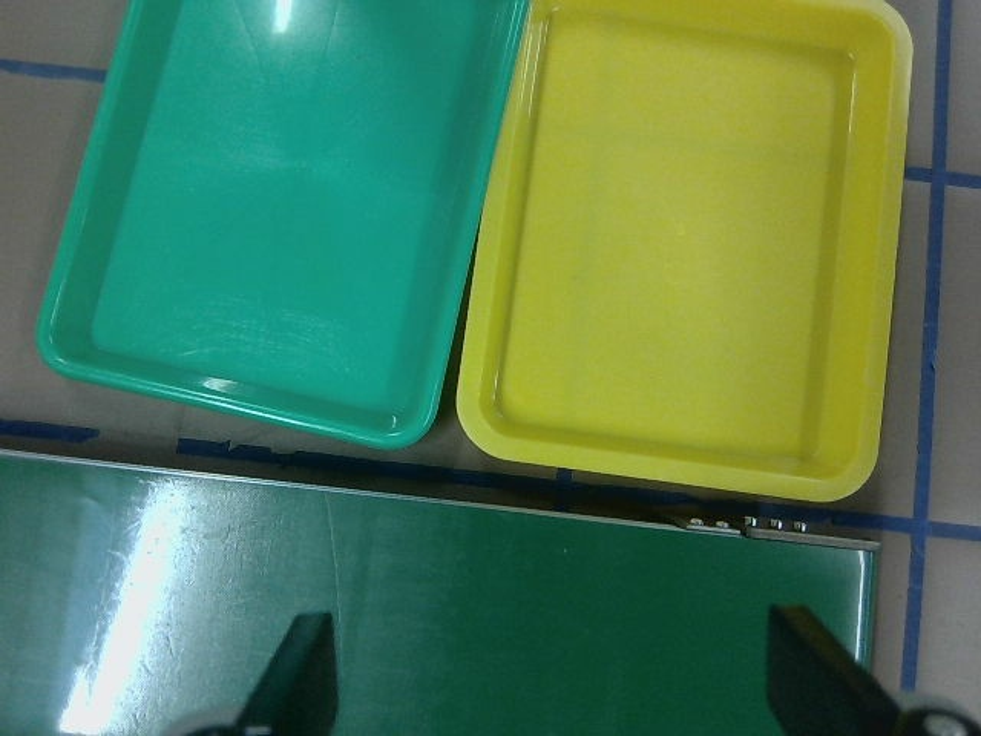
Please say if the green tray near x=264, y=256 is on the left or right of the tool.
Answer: left
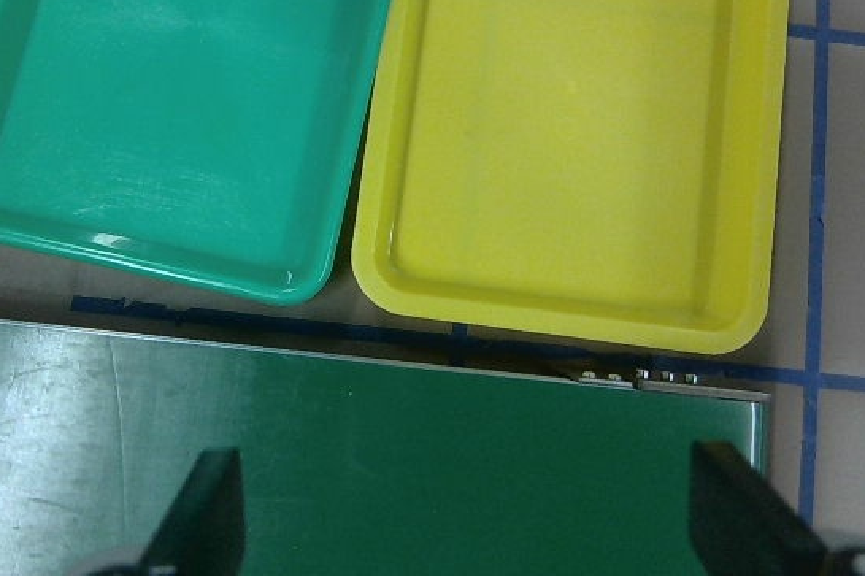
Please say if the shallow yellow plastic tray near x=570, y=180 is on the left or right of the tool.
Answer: right
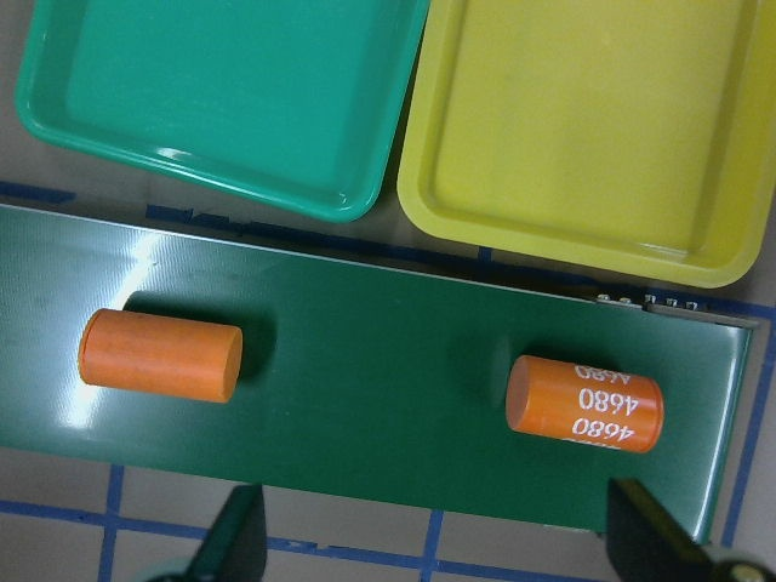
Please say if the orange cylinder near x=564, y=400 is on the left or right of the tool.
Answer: right
